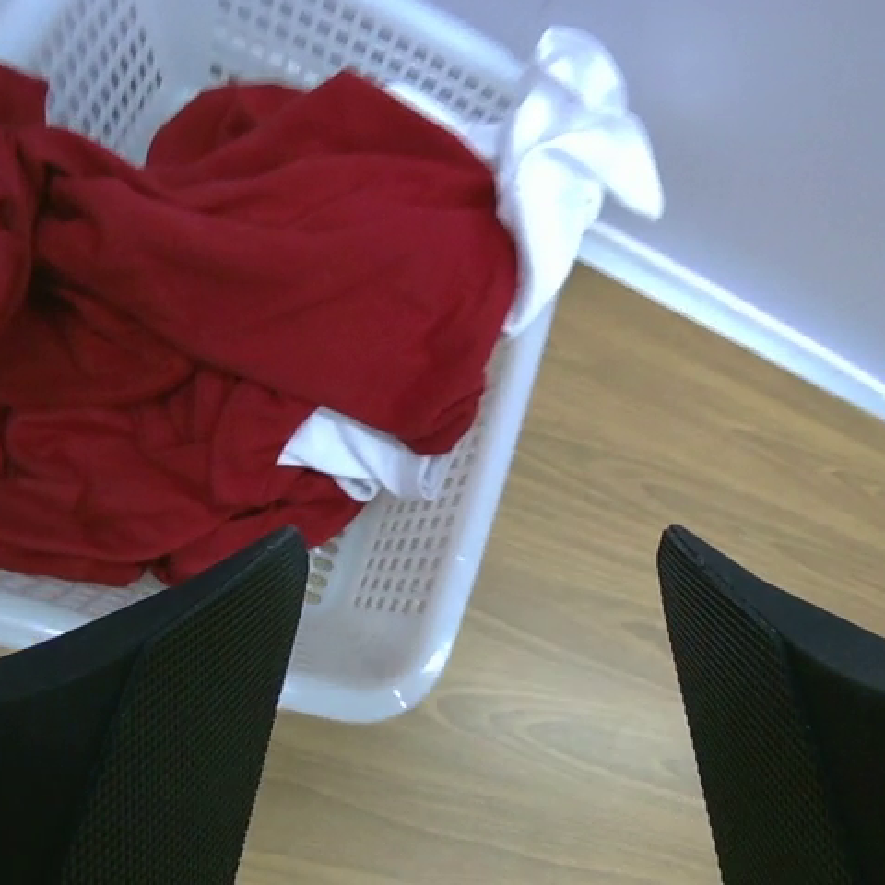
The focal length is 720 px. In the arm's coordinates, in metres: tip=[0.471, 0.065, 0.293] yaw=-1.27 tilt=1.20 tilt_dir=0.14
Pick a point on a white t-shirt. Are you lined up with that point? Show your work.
White t-shirt: pixel (566, 131)
Where the gripper would land, going straight down: (301, 621)
Gap right in the image ~ 0.093 m
Gap up in the image ~ 0.237 m
Image right, in the arm's axes = (cos(yaw), sin(yaw)) = (cos(-1.27), sin(-1.27)) = (0.296, -0.955)
Image up, in the arm's axes = (-sin(yaw), cos(yaw)) = (0.955, 0.296)
Move = gap right * image right + gap up * image up = 0.093 * (0.296, -0.955) + 0.237 * (0.955, 0.296) = (0.254, -0.019) m
New position = tip + move = (0.471, 0.065) + (0.254, -0.019) = (0.725, 0.046) m
Length of the move = sqrt(0.254**2 + (-0.019)**2) = 0.255 m
Lined up (within 0.02 m)? 0.255 >= 0.02, so no
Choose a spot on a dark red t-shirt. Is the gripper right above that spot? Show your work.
Dark red t-shirt: pixel (190, 353)
Where the gripper would land, going straight down: (301, 621)
Gap right in the image ~ -0.068 m
Gap up in the image ~ 0.106 m
Image right, in the arm's axes = (cos(yaw), sin(yaw)) = (cos(-1.27), sin(-1.27)) = (0.296, -0.955)
Image up, in the arm's axes = (-sin(yaw), cos(yaw)) = (0.955, 0.296)
Move = gap right * image right + gap up * image up = -0.068 * (0.296, -0.955) + 0.106 * (0.955, 0.296) = (0.081, 0.096) m
New position = tip + move = (0.471, 0.065) + (0.081, 0.096) = (0.552, 0.161) m
Length of the move = sqrt(0.081**2 + 0.096**2) = 0.126 m
Lined up (within 0.02 m)? 0.126 >= 0.02, so no
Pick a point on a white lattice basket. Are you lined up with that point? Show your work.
White lattice basket: pixel (404, 572)
Where the gripper would land, going straight down: (301, 621)
Gap right in the image ~ 0.038 m
Gap up in the image ~ 0.019 m
Image right, in the arm's axes = (cos(yaw), sin(yaw)) = (cos(-1.27), sin(-1.27)) = (0.296, -0.955)
Image up, in the arm's axes = (-sin(yaw), cos(yaw)) = (0.955, 0.296)
Move = gap right * image right + gap up * image up = 0.038 * (0.296, -0.955) + 0.019 * (0.955, 0.296) = (0.029, -0.031) m
New position = tip + move = (0.471, 0.065) + (0.029, -0.031) = (0.500, 0.034) m
Length of the move = sqrt(0.029**2 + (-0.031)**2) = 0.042 m
Lined up (within 0.02 m)? 0.042 >= 0.02, so no
